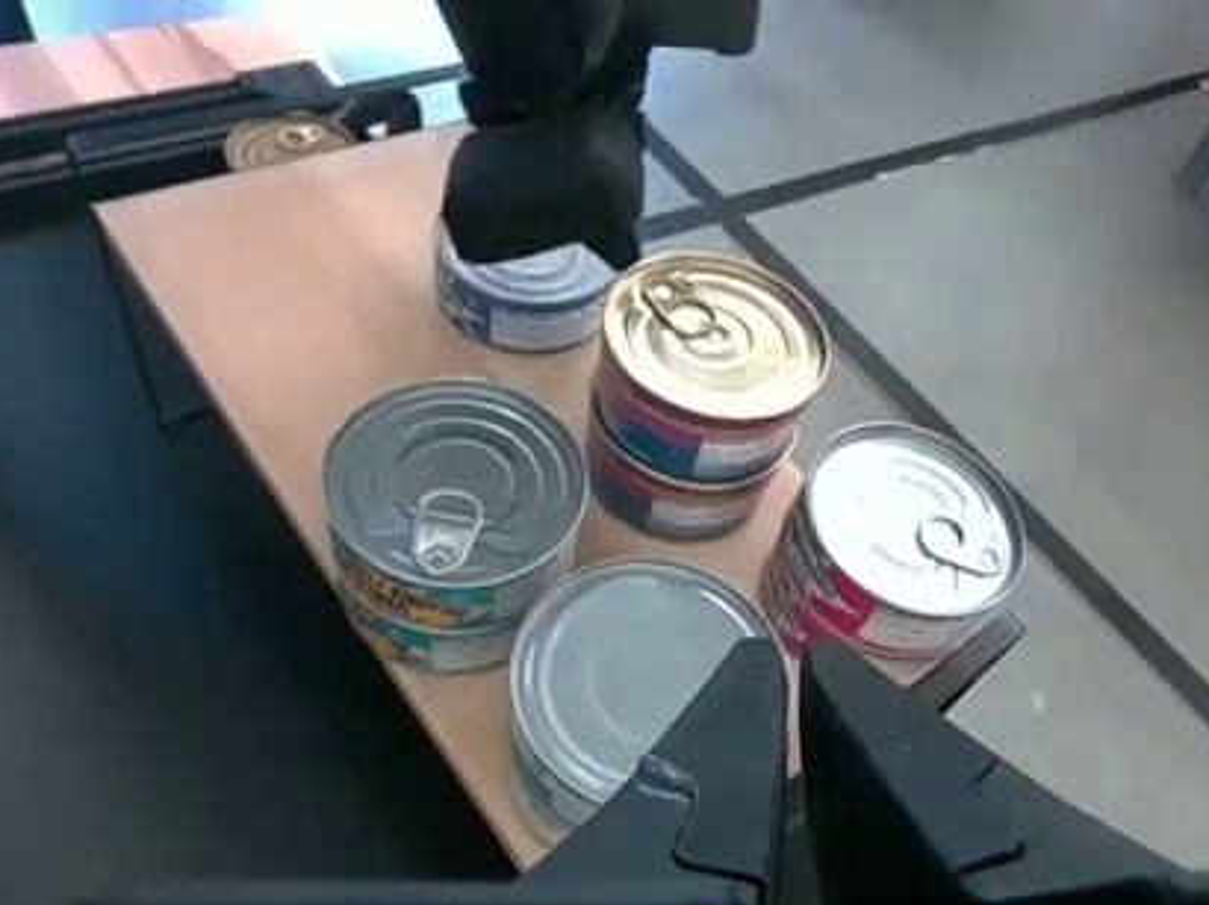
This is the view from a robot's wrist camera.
The estimated depth of the tin lid at 712,328 from the camera is 35.9 cm.
Comparing how far the silver-lidded can at 894,561 and the gold-lidded can at 255,134 are from the camera, the farther is the gold-lidded can.
To grasp the tin lid at 712,328, the gripper must open about 8.4 cm.
